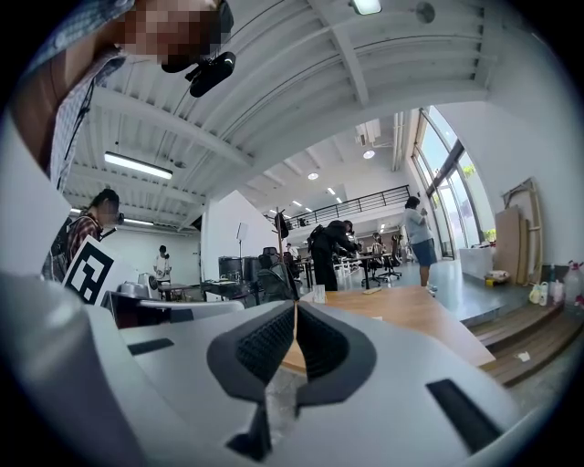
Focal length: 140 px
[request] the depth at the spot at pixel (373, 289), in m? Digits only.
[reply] 1.045
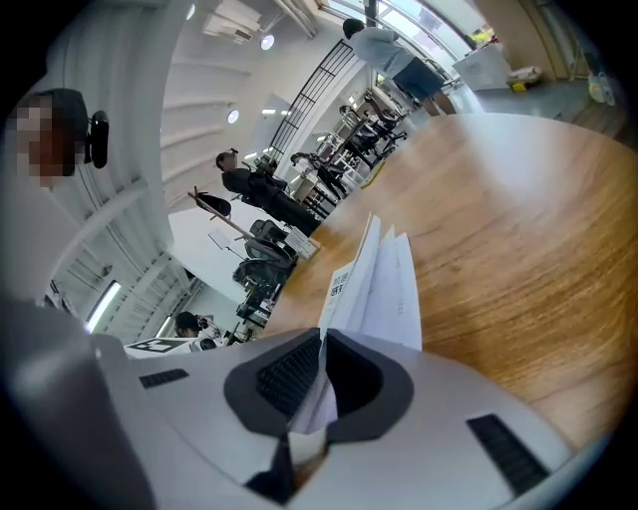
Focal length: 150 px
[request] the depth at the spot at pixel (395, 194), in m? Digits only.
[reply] 0.341
